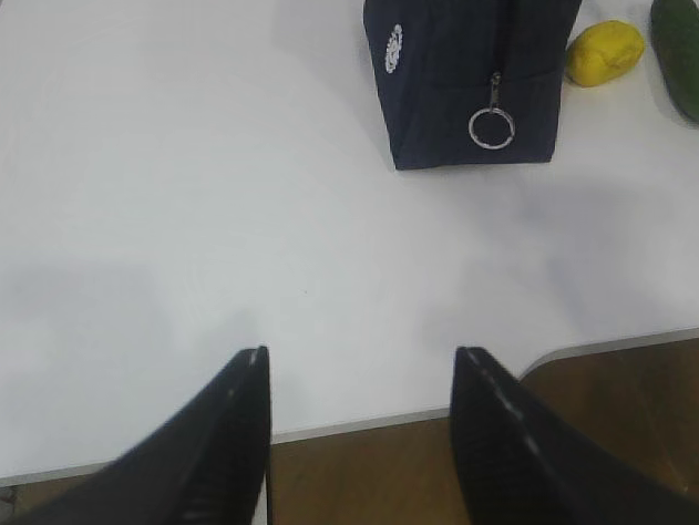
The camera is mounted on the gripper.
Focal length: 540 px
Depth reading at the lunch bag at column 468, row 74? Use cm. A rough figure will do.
Roughly 31 cm.
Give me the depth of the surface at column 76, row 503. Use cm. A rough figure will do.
The surface at column 76, row 503 sits about 7 cm away.
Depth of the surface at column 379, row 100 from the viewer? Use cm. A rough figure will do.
The surface at column 379, row 100 sits about 41 cm away.
